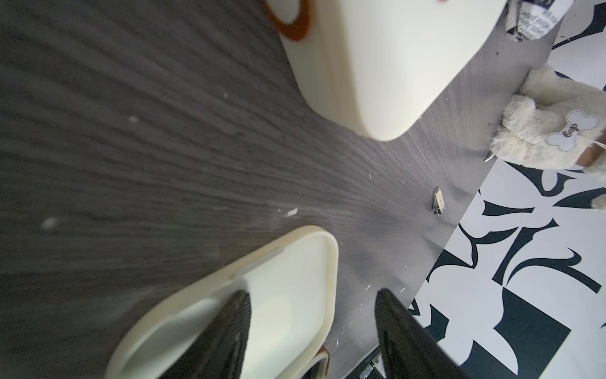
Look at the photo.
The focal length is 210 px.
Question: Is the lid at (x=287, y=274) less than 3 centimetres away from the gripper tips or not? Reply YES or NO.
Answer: YES

